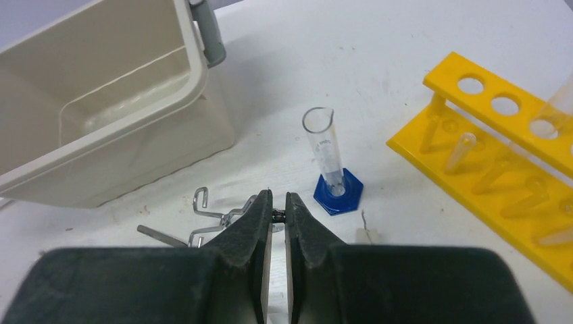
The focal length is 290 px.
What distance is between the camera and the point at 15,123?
36.1 centimetres

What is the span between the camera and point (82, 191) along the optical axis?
357mm

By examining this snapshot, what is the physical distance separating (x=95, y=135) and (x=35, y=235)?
0.28m

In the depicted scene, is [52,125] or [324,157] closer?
[324,157]

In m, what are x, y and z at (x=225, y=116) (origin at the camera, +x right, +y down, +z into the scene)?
(-0.072, -0.055, 0.357)

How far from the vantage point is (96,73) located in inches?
17.13

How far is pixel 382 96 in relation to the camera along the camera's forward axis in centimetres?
37.3

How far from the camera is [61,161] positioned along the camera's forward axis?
0.28 metres

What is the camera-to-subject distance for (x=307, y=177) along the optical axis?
0.36m

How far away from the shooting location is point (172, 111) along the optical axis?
0.882 feet

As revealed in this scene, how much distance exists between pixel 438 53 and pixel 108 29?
437mm

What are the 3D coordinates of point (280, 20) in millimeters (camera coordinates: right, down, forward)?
(-7, -228, 472)

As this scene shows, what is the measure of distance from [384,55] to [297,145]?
173 millimetres

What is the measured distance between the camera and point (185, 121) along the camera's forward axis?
0.30 metres

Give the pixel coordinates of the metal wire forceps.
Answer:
(223, 219)

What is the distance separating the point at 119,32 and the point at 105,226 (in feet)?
0.88

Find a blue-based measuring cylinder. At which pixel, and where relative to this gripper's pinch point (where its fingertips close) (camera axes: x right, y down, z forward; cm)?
(336, 182), offset (5.6, 0.3, 15.1)

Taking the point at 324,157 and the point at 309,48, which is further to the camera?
the point at 309,48

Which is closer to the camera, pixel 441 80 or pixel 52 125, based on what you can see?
pixel 441 80
